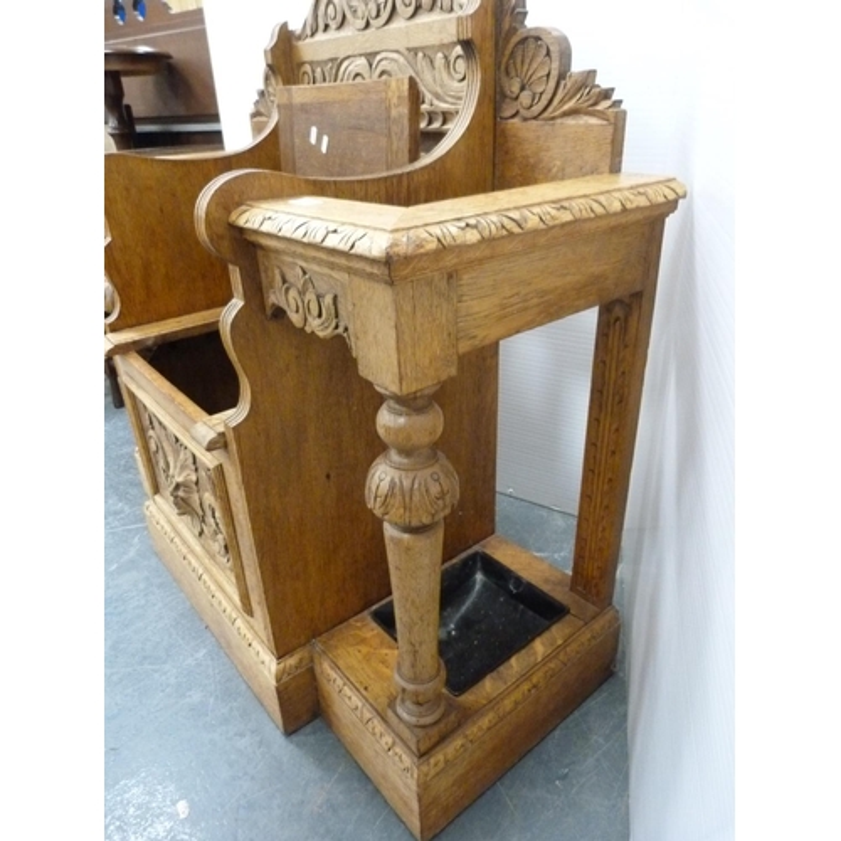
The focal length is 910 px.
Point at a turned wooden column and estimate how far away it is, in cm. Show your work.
Pixel: (412, 544)
Opposite edges: (409, 396), (419, 725)
Size in the image = √((419 − 409)² + (725 − 396)²) = 329 px
Real size ≈ 36.6 cm
Depth = focal length × real size ÷ size in the image = 910 × 36.6 ÷ 329 = 101.2 cm
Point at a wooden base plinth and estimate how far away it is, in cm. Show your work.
Pixel: (238, 631)
Opposite edges: (145, 505), (310, 720)
Size in the image = √((310 − 145)² + (720 − 505)²) = 271 px
Real size ≈ 42.6 cm
Depth = focal length × real size ÷ size in the image = 910 × 42.6 ÷ 271 = 143.0 cm
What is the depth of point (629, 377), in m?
1.230
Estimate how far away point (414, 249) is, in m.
0.843
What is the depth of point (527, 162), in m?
1.230
